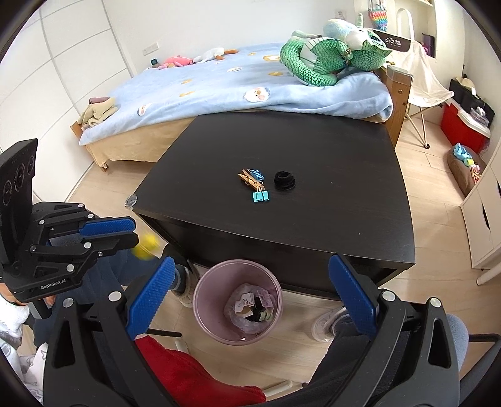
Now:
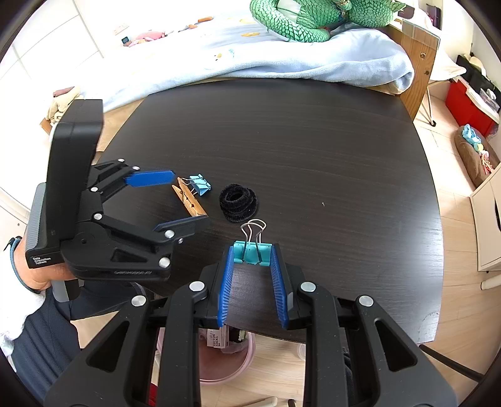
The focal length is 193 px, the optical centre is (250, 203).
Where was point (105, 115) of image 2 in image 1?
[150, 127]
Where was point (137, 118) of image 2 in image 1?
[194, 131]
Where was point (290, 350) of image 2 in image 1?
[305, 332]
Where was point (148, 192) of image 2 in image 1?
[219, 177]
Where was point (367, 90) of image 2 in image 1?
[362, 121]
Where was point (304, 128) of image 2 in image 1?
[319, 145]
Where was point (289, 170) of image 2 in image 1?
[312, 166]
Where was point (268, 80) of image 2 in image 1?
[294, 113]
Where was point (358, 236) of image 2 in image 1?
[352, 198]
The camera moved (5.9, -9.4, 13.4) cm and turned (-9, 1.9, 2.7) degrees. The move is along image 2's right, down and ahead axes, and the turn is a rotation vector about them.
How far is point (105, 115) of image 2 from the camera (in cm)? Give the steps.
Match in image 1: (150, 127)
Lens distortion: too large to triangulate
Depth ≈ 51.3 cm
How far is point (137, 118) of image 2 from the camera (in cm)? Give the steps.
Match in image 1: (194, 131)
Lens distortion: too large to triangulate
Depth ≈ 35.1 cm
